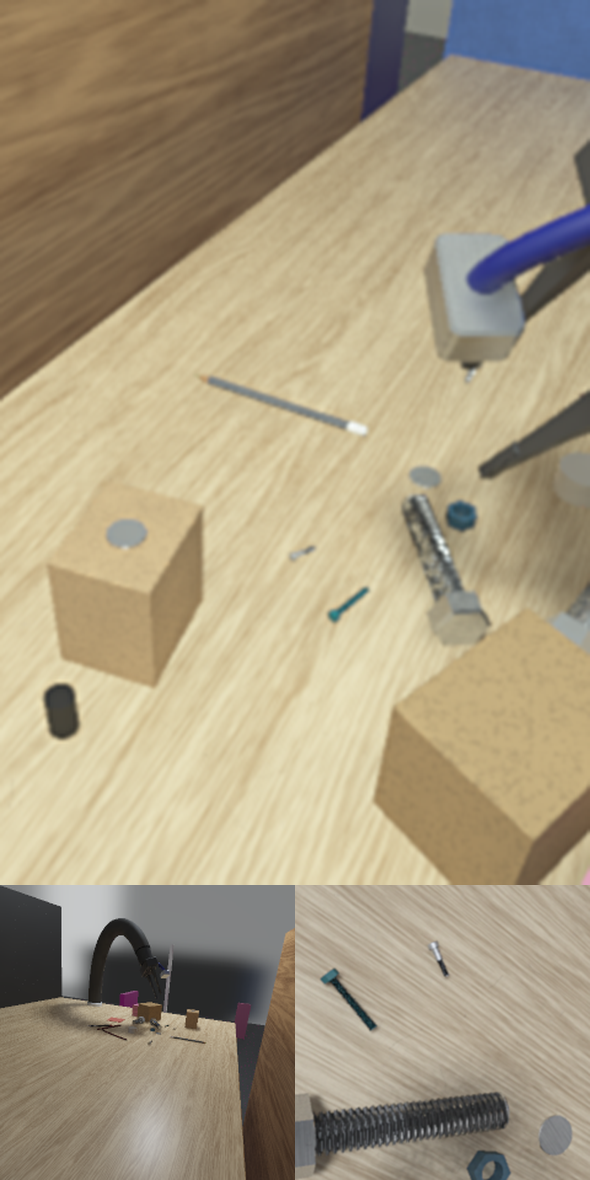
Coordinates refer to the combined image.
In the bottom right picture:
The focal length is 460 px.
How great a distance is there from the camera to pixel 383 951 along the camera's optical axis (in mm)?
232

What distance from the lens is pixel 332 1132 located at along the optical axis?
199mm

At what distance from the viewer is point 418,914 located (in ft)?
0.782

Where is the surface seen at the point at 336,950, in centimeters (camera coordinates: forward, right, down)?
(22.4, -5.0, -3.9)

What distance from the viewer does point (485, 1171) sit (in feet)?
0.816

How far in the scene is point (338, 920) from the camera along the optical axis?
0.224 metres

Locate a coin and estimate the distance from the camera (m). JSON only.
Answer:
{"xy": [554, 1134], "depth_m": 0.263}

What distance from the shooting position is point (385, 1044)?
0.758ft

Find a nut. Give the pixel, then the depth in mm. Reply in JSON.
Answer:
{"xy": [497, 1174], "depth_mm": 246}

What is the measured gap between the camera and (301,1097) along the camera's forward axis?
0.200 metres

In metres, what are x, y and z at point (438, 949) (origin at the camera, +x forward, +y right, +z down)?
(0.237, -0.002, -0.042)

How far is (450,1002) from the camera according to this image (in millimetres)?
244

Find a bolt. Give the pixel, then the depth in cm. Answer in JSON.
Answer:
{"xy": [372, 1127], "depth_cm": 20.5}
